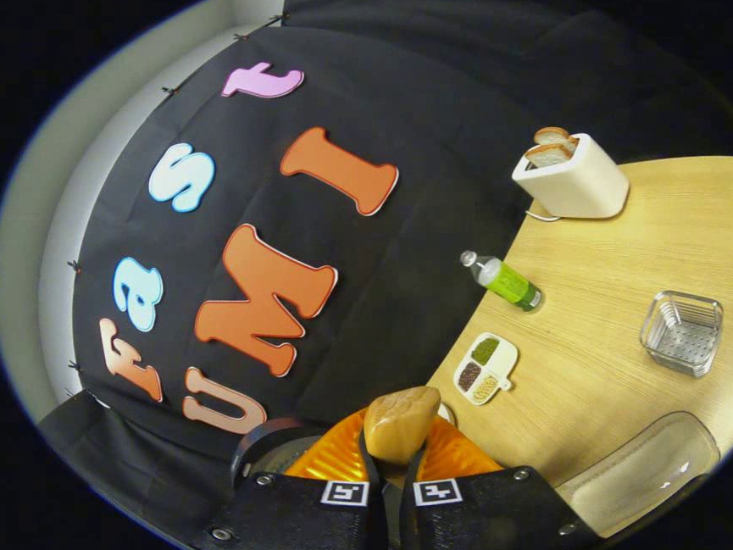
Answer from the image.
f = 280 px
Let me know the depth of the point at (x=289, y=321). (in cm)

66.3 cm

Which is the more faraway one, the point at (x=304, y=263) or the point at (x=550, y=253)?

the point at (x=304, y=263)

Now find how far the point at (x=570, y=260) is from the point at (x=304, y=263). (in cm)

61.0 cm

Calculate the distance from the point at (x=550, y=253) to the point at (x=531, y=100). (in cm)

55.5 cm

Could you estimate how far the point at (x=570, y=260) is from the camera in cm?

43.9 cm

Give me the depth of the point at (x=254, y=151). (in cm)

60.1 cm

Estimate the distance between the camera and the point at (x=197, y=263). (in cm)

61.8 cm

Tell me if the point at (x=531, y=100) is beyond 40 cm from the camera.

yes

